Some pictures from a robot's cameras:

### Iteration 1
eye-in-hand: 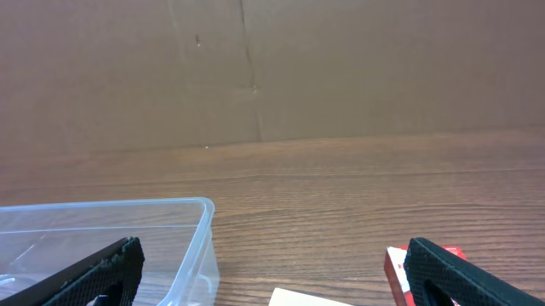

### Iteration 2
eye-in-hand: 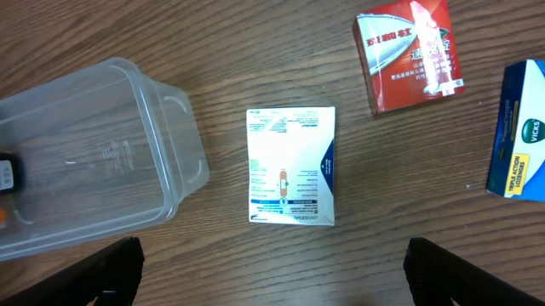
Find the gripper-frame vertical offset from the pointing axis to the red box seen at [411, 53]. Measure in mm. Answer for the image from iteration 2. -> up 51
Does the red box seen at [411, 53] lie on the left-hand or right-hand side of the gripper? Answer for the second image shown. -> right
